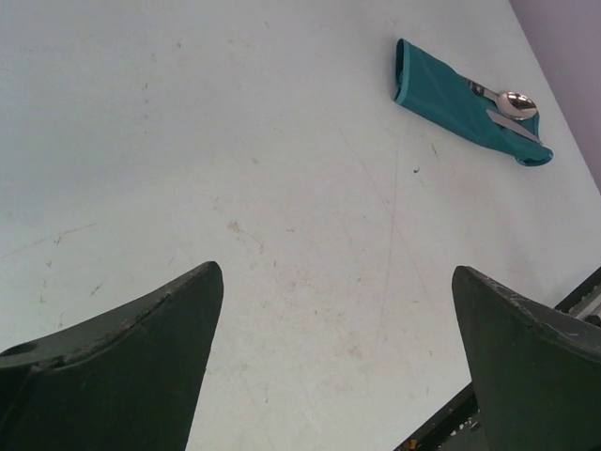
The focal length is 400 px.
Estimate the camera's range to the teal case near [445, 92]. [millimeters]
506
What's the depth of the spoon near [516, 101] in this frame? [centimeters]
57
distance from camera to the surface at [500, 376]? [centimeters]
10
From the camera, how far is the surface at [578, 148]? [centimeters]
64
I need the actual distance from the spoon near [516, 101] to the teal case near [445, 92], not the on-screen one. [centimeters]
14
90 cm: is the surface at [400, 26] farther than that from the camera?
no
